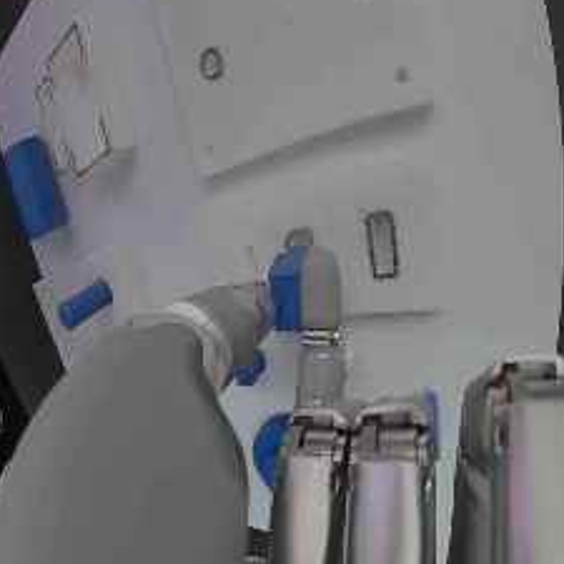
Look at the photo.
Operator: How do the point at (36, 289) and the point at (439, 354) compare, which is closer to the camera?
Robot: point at (439, 354)
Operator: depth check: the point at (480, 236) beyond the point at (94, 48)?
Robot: no
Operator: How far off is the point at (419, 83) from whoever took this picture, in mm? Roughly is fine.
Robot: 120
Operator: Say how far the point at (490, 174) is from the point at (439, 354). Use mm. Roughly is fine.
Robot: 69
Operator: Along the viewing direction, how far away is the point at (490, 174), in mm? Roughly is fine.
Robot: 123
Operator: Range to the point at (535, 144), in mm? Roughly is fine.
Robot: 112
